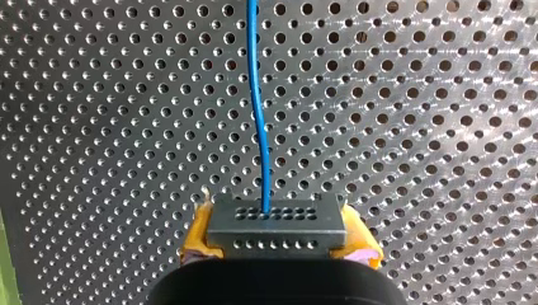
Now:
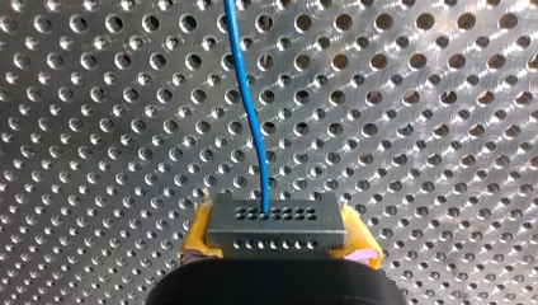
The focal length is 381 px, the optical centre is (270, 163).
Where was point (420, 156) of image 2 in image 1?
[452, 297]
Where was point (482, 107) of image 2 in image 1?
[493, 269]
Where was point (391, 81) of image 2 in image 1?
[430, 248]
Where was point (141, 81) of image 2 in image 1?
hidden
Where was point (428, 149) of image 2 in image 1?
[457, 293]
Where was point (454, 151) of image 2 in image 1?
[476, 296]
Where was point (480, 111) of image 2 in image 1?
[491, 271]
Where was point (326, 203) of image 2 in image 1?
on the gripper
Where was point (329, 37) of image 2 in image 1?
[389, 219]
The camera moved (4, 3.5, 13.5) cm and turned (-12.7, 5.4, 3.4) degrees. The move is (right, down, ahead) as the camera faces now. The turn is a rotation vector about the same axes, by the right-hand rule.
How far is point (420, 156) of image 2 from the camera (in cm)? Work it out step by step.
In image 1: (452, 297)
Lens distortion: small
Corrected for the turn = (452, 297) rotated by (12.7, -5.4, -3.4) degrees = (407, 195)
Parallax in y = 195 - 156 = 39 px
Pixels from centre = 195 - 163 = 32 px
Depth = (focal length * move down - pixels from centre * move ahead) / parallax = (381 * 3.5 - 32 * 13.5) / 39 = (1333.5 - 432) / 39 = 901.5 / 39 = 23.1 cm
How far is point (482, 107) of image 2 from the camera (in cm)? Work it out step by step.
In image 1: (493, 269)
Lens distortion: small
Corrected for the turn = (493, 269) rotated by (12.7, -5.4, -3.4) degrees = (444, 168)
Parallax in y = 168 - 107 = 61 px
Pixels from centre = 168 - 163 = 5 px
Depth = (focal length * move down - pixels from centre * move ahead) / parallax = (381 * 3.5 - 5 * 13.5) / 61 = (1333.5 - 67.5) / 61 = 1266 / 61 = 20.8 cm
